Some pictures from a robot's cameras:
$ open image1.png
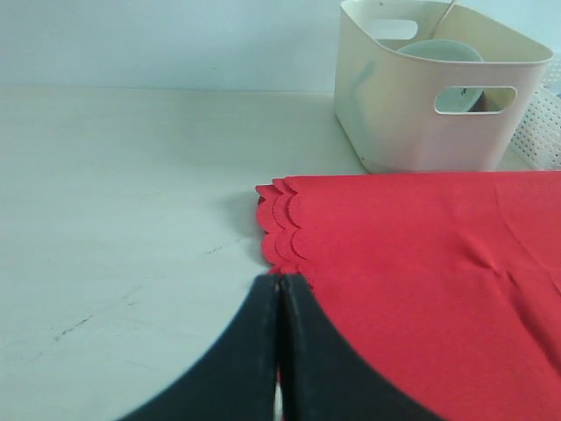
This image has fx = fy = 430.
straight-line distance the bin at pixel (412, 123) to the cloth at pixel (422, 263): 13.8 centimetres
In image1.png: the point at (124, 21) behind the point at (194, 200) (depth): 15.6 centimetres
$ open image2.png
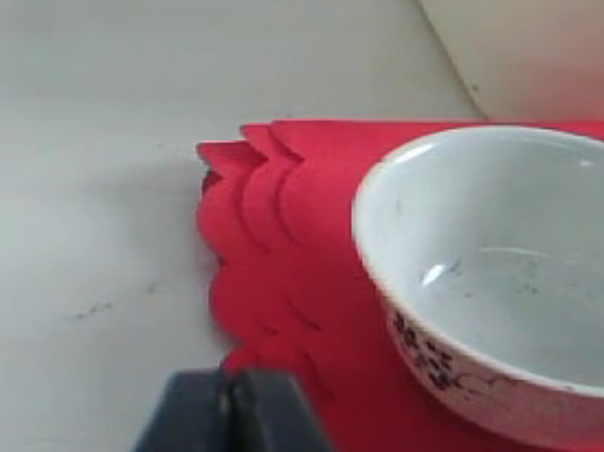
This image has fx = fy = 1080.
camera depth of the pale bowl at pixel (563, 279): 38.1 centimetres
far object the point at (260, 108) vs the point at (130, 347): The point at (260, 108)
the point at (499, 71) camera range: 47.1 centimetres
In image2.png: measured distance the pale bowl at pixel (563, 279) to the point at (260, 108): 16.8 centimetres
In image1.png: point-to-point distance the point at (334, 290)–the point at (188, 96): 40.5 centimetres
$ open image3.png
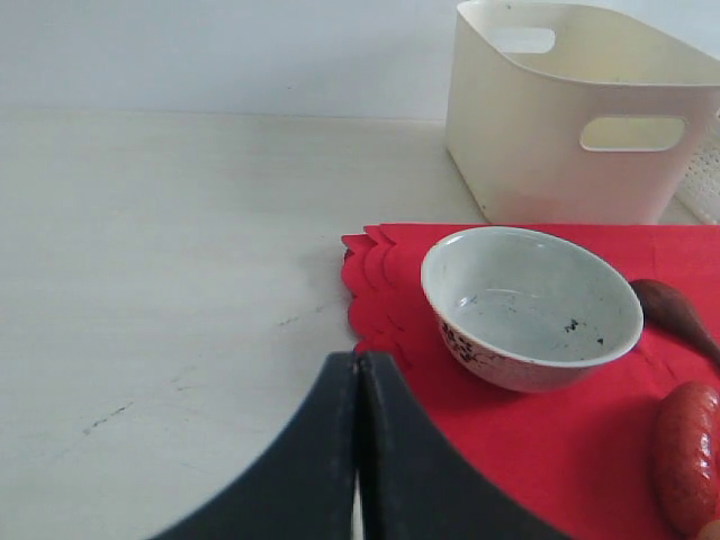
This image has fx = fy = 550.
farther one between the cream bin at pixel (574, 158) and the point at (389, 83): The point at (389, 83)
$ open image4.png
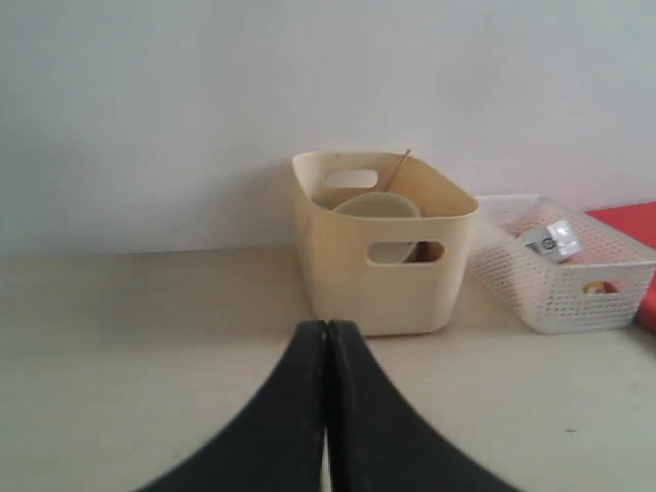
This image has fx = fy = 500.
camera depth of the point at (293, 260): 68.2 centimetres
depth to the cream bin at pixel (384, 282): 49.4 centimetres
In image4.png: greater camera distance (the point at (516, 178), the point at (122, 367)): The point at (516, 178)
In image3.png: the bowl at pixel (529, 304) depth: 37.2 centimetres
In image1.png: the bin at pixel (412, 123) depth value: 42.2 centimetres
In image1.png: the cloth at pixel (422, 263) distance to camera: 37.0 centimetres
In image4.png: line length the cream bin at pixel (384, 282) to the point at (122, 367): 25.7 centimetres
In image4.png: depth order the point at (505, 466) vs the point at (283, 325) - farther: The point at (283, 325)
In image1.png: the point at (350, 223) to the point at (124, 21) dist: 42.5 centimetres
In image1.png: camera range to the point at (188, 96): 63.4 centimetres
